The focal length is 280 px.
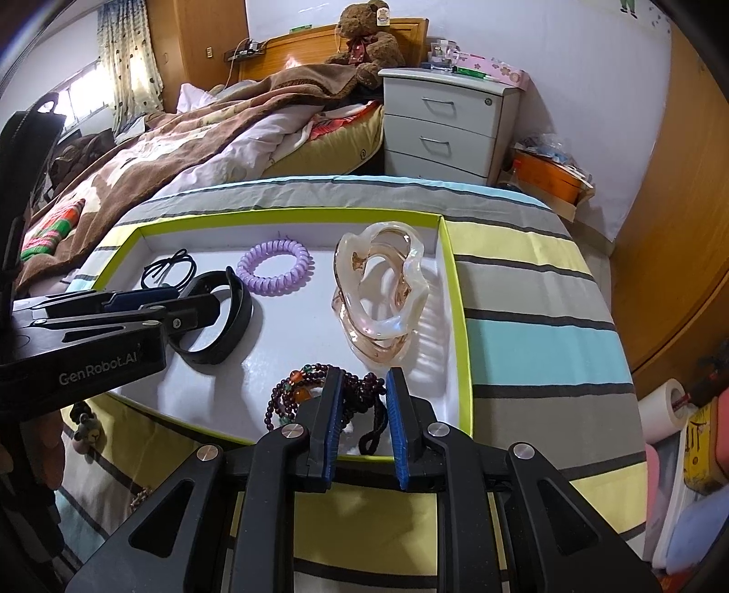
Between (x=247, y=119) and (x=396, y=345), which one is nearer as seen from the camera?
(x=396, y=345)

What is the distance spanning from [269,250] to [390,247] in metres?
0.10

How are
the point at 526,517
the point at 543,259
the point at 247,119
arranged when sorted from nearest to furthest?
the point at 526,517, the point at 543,259, the point at 247,119

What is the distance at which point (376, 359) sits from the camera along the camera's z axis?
0.14 m

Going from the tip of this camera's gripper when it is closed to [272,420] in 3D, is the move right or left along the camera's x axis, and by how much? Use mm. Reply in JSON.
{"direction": "left", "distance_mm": 46}

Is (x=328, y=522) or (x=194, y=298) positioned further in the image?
(x=194, y=298)

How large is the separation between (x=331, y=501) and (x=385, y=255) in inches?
5.25

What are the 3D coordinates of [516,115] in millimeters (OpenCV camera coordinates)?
(610, -756, 793)

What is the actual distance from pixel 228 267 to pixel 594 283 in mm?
286

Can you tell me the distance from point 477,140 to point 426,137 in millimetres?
170

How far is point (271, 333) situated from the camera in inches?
6.32

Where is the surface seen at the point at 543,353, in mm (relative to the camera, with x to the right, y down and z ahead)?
(112, 29, 146)

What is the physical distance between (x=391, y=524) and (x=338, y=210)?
0.616 feet

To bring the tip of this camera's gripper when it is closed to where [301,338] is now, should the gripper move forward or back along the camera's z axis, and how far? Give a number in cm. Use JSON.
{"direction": "forward", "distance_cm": 2.9}

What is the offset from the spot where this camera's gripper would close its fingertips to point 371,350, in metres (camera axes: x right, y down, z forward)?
(0.003, -0.015, 0.006)

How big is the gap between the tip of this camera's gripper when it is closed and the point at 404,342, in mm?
30

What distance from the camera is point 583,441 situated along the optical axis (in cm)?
10.8

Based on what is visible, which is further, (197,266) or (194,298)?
(197,266)

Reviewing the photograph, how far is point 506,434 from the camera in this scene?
0.12 meters

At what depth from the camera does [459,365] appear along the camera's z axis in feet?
0.39

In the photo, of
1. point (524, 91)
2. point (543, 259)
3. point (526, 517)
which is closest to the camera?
point (526, 517)

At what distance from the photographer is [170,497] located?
45 millimetres

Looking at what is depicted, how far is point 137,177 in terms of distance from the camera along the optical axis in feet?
1.56

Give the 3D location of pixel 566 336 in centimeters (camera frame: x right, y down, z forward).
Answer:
(13.6, 2.0, 15.1)

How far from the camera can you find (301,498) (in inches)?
4.15

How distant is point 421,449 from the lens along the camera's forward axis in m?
0.07

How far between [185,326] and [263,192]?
0.648 feet
